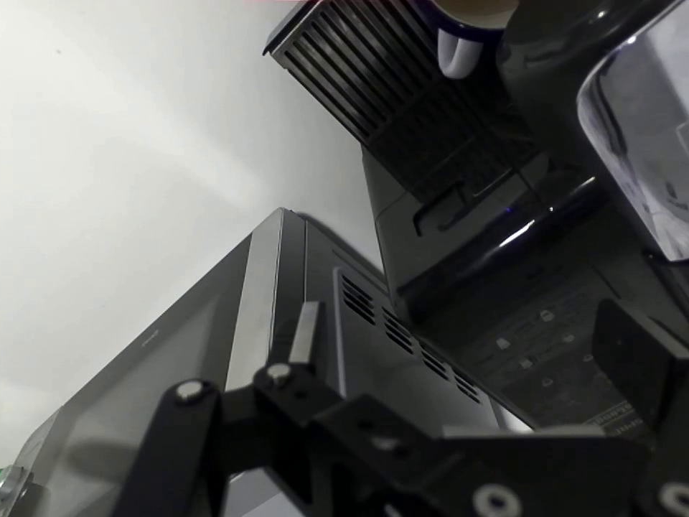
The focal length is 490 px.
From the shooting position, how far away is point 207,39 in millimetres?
354

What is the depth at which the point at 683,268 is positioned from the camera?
7.17 inches

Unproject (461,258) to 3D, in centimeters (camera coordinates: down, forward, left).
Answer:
(0.0, 19.8, -4.7)

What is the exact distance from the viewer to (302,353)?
0.409ft

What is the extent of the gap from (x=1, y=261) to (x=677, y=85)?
1.703ft

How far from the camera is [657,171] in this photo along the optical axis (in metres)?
0.152

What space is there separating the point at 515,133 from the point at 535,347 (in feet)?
0.312

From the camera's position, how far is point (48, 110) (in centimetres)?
38.0

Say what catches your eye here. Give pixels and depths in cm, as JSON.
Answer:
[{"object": "cup", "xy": [461, 53], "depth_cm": 23.2}]

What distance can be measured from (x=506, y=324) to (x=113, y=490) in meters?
0.281

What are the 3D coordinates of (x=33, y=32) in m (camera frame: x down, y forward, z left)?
(-0.157, 0.348, 0.215)

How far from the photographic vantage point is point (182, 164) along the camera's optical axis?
408mm

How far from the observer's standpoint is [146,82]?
1.214ft

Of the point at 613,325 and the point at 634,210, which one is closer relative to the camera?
the point at 613,325

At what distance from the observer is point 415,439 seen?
0.279ft

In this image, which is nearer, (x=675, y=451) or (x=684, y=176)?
(x=675, y=451)

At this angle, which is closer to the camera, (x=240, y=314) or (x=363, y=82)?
(x=363, y=82)

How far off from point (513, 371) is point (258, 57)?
28.1cm
